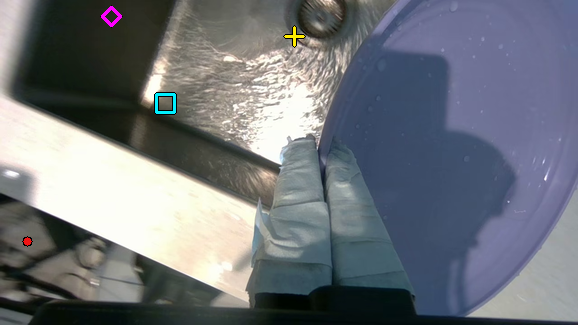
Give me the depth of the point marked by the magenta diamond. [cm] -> 38.5
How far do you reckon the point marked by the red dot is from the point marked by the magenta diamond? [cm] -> 118.7
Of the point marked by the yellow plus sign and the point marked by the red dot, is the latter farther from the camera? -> yes
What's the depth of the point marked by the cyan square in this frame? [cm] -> 51.3
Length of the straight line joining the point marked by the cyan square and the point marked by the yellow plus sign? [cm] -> 25.6
